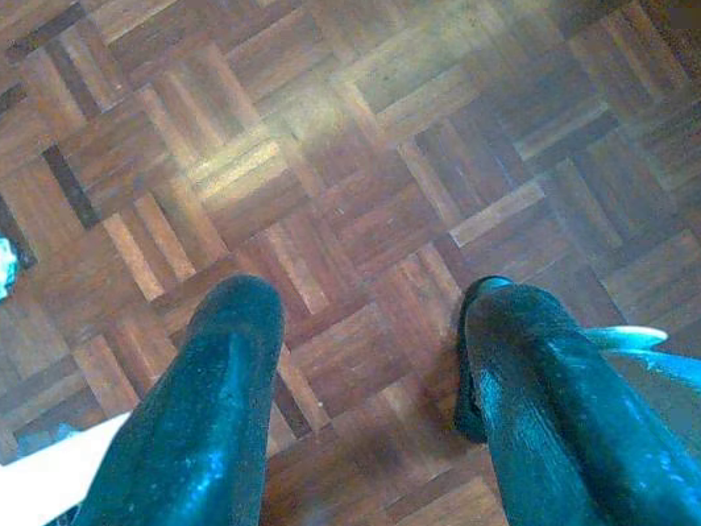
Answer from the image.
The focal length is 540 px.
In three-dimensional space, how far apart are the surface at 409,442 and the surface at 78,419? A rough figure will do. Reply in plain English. It comes to 44 cm.
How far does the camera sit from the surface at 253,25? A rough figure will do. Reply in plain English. It's roughly 70 cm from the lens.
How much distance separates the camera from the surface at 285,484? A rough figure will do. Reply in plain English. 67 cm.
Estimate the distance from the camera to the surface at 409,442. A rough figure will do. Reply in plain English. That's 66 cm.
